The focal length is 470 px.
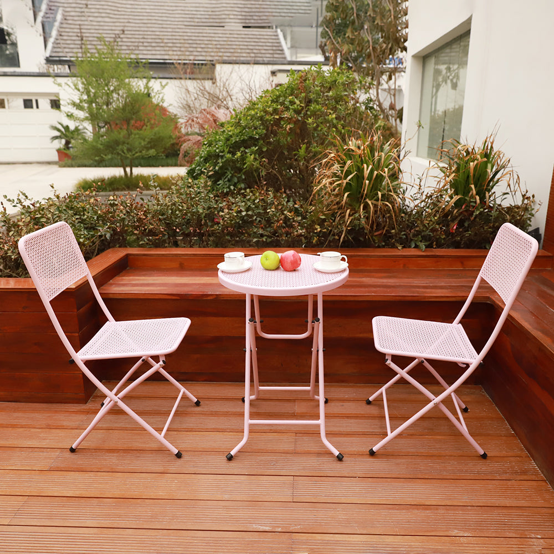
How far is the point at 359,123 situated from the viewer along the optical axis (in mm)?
5582

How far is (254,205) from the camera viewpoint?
3662 millimetres

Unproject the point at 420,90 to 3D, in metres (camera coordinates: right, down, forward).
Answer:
(2.17, -2.82, 7.13)

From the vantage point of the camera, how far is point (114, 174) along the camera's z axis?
1437 cm

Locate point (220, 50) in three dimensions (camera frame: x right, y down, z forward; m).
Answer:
(-2.03, -8.10, 16.86)

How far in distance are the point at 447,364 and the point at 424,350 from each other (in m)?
0.80

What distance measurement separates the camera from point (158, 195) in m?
3.62

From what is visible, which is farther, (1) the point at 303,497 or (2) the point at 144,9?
(2) the point at 144,9

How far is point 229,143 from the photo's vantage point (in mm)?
4492

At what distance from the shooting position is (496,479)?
6.61 feet

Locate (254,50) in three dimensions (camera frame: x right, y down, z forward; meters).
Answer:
(-0.91, -9.16, 19.11)

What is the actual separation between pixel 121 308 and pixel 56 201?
4.85 ft

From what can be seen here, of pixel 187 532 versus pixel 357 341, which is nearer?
pixel 187 532

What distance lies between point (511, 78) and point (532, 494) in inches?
133

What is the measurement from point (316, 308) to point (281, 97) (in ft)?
8.96

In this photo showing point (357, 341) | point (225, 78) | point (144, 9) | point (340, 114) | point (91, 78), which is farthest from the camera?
point (144, 9)

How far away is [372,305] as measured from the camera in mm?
2703

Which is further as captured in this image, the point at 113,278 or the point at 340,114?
the point at 340,114

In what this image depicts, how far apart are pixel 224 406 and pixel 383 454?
0.89 m

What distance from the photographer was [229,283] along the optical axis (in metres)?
2.05

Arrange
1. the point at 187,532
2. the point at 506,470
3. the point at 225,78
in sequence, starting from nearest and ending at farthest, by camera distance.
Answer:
the point at 187,532
the point at 506,470
the point at 225,78

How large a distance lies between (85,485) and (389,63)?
12.2m

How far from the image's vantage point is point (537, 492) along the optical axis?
6.31 feet
